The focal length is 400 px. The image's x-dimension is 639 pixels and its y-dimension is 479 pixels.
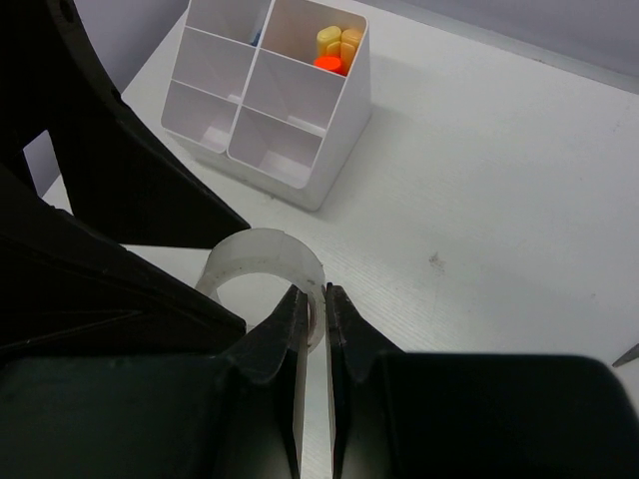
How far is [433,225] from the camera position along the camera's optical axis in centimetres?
40.5

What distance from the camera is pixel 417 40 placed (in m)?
0.474

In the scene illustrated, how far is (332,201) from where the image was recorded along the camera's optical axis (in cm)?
43.6

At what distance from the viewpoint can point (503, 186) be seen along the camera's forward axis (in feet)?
1.317

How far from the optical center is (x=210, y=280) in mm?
143

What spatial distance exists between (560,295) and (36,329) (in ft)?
1.301

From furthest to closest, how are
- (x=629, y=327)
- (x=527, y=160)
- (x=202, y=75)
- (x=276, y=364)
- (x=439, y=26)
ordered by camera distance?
1. (x=439, y=26)
2. (x=202, y=75)
3. (x=527, y=160)
4. (x=629, y=327)
5. (x=276, y=364)

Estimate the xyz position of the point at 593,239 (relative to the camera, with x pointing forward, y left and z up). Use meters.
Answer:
(0.369, -0.263, -0.002)

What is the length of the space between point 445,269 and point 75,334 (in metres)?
0.340

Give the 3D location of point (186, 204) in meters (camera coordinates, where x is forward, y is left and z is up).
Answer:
(0.166, 0.055, 0.014)

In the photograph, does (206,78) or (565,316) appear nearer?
(565,316)

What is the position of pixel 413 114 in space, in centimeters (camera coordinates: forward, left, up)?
(44.6, -11.1, 14.1)

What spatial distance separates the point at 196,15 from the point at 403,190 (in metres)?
0.286

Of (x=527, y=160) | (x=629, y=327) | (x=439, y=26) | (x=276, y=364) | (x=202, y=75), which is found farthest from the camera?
(x=439, y=26)

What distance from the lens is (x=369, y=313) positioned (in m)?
0.392

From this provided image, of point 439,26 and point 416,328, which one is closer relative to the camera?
point 416,328

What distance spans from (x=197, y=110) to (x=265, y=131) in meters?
0.103

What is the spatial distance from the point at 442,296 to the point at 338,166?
17.4 cm

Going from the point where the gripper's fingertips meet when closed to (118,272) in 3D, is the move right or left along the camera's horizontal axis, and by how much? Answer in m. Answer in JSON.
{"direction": "left", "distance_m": 0.054}

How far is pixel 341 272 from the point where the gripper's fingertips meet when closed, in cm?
26.3

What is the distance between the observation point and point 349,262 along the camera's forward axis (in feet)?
1.348

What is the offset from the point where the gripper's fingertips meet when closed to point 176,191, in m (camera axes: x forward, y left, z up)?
(0.013, 0.058, 0.040)

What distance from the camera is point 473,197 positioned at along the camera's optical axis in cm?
40.5

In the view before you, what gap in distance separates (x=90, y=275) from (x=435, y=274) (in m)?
0.340

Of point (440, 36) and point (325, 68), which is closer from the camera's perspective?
point (325, 68)

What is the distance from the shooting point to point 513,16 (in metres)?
0.444

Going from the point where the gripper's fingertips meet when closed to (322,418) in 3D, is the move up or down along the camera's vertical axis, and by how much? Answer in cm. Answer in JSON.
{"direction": "down", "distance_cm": 15.0}
